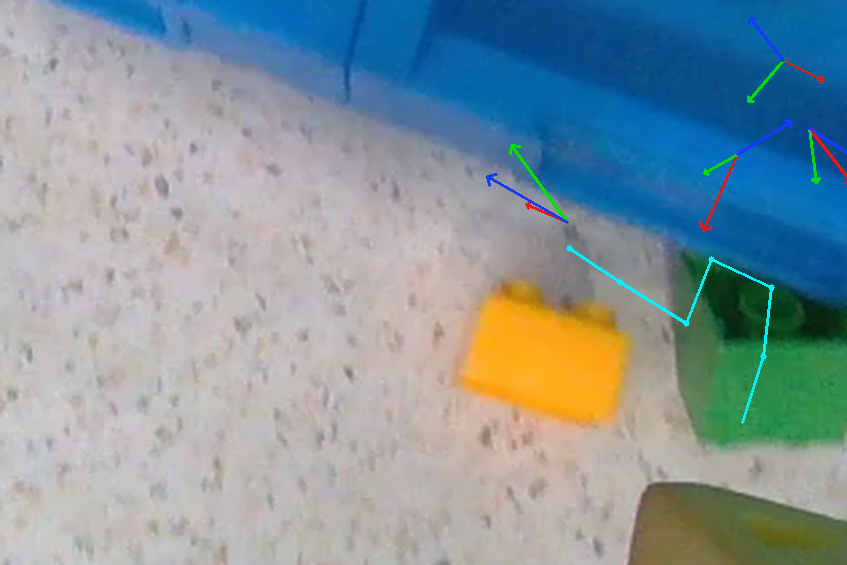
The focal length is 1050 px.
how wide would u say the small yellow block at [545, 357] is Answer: 32 mm.
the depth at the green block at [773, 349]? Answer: 214 mm.
